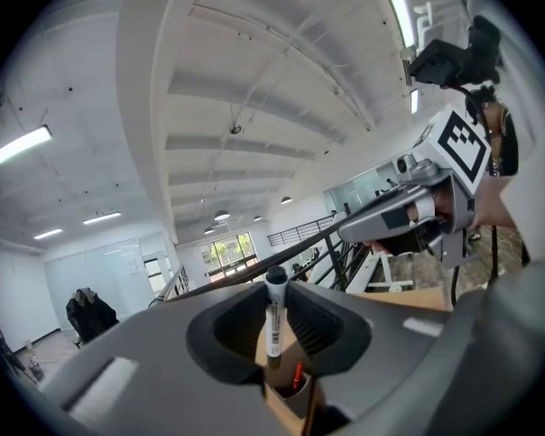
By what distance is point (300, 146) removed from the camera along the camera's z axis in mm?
4476

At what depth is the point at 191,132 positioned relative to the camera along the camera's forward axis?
2.406m

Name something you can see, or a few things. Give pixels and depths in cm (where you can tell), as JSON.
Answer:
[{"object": "black cap", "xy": [276, 275], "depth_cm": 9.8}, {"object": "red pen", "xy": [296, 377]}]

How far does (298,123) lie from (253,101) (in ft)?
4.200

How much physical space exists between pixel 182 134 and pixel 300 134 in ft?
10.414

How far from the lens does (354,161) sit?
448.7 centimetres

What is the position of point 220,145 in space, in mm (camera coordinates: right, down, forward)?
(-1281, -1769, 3030)

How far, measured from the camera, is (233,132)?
1841 mm

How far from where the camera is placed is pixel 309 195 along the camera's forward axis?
595.4 cm

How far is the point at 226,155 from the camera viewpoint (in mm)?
3600

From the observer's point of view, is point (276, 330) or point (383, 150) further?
point (383, 150)

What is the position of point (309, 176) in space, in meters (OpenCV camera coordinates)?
(1.612, -1.852, 5.785)

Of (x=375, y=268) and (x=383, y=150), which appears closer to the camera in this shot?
(x=375, y=268)

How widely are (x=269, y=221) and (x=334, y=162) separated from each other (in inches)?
164.77

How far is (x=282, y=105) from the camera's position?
241.6 centimetres

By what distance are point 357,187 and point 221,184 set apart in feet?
18.916

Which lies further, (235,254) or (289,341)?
(235,254)

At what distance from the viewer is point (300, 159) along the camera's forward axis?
522.5 centimetres
